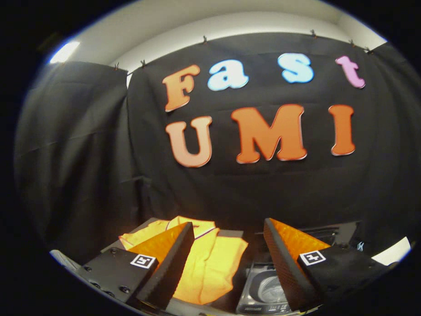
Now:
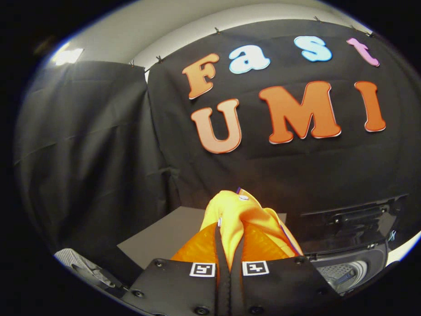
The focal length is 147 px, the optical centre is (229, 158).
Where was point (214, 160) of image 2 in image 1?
[184, 172]
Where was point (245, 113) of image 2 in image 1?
[216, 132]
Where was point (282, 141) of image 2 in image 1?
[248, 161]
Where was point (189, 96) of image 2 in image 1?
[166, 108]
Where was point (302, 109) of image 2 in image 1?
[271, 132]
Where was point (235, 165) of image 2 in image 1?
[204, 179]
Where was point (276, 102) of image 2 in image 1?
[246, 123]
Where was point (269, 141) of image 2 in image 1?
[237, 160]
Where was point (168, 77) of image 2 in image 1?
[148, 85]
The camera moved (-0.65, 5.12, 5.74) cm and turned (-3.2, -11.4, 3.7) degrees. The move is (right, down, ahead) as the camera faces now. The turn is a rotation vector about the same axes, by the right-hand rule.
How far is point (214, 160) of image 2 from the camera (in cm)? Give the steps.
Same point in image 1: (184, 172)
Lens distortion: small
With the camera's turn undone = (184, 172) rotated by (3.2, 11.4, -3.7) degrees = (215, 165)
Shift in y = 165 − 160 = 5 px, too small to triangulate
Estimated depth ≈ 85.8 cm
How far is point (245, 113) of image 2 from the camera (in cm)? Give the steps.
Same point in image 1: (216, 132)
Lens distortion: too large to triangulate
Estimated depth ≈ 71.5 cm
